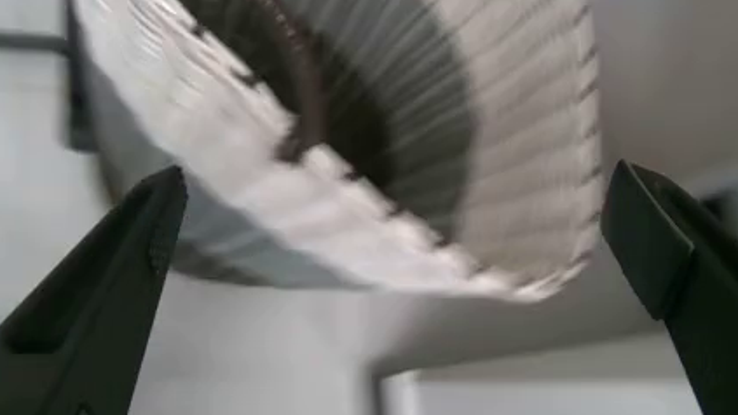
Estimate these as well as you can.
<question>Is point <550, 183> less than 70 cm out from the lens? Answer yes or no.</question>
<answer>Yes.</answer>
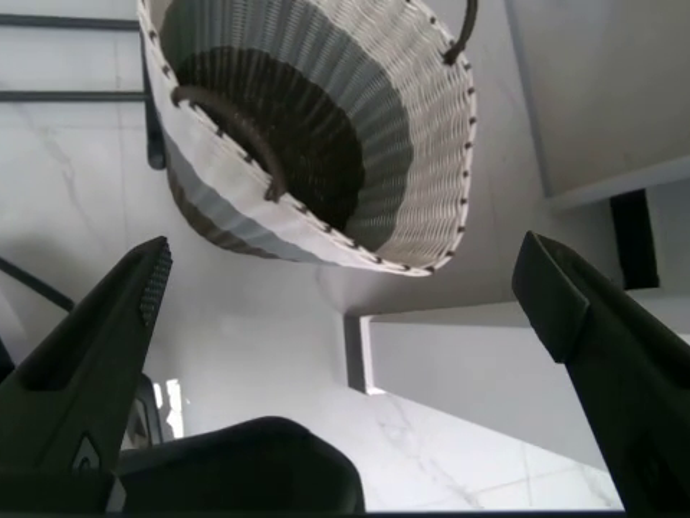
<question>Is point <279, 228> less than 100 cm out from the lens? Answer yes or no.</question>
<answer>Yes.</answer>
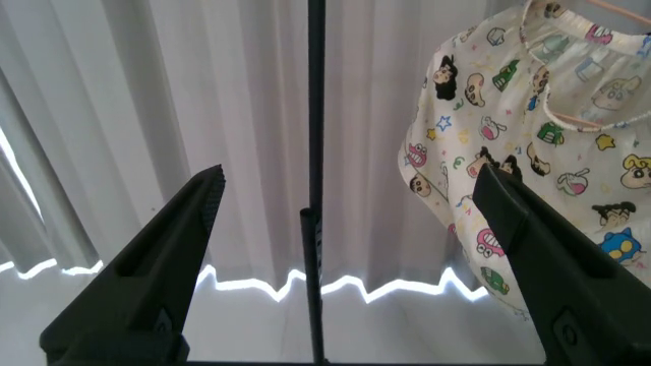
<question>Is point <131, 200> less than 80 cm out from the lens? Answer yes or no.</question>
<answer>No.</answer>
